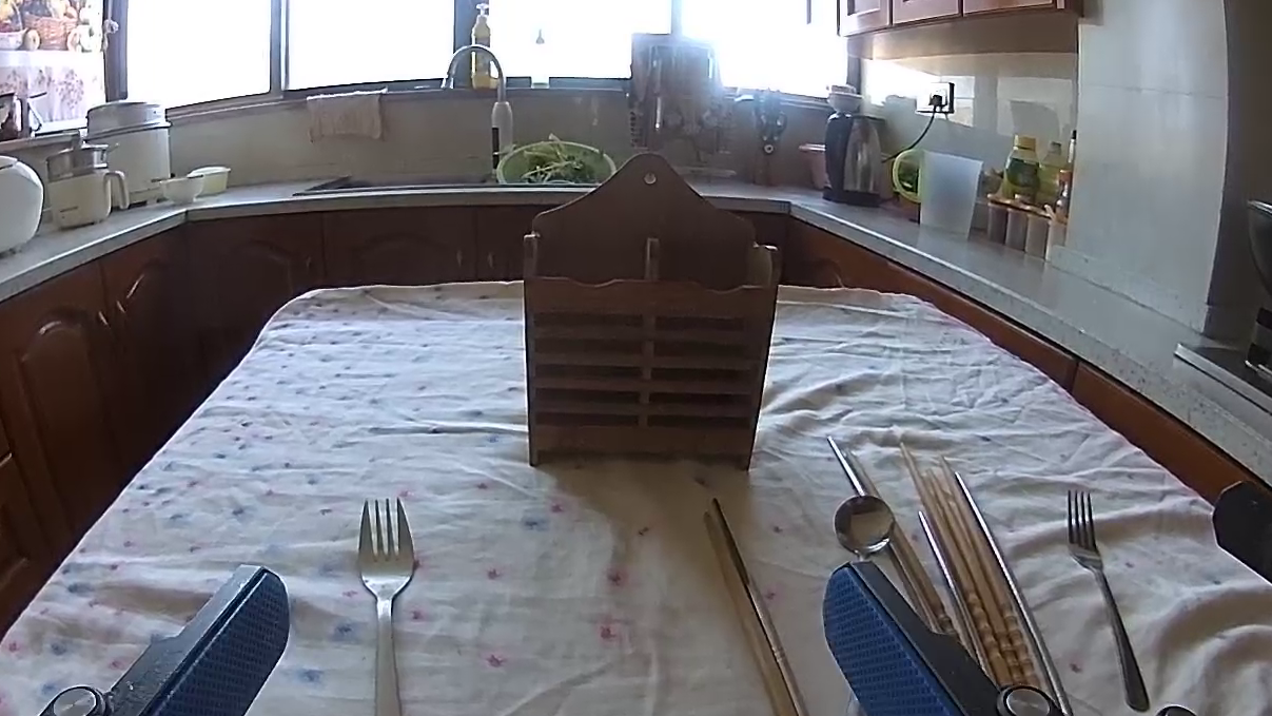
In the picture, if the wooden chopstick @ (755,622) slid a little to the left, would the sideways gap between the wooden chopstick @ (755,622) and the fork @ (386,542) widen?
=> No
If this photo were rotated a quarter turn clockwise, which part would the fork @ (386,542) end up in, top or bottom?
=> Top
